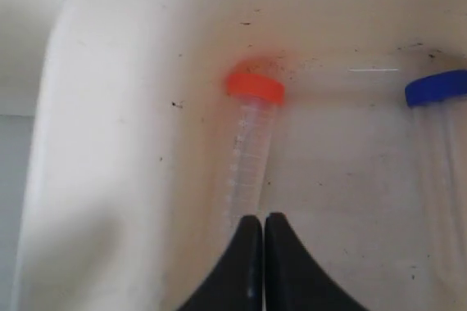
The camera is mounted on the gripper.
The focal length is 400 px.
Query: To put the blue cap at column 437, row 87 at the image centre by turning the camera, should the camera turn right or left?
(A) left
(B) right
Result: B
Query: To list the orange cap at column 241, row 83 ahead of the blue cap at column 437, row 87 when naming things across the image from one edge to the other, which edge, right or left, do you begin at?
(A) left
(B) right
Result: A
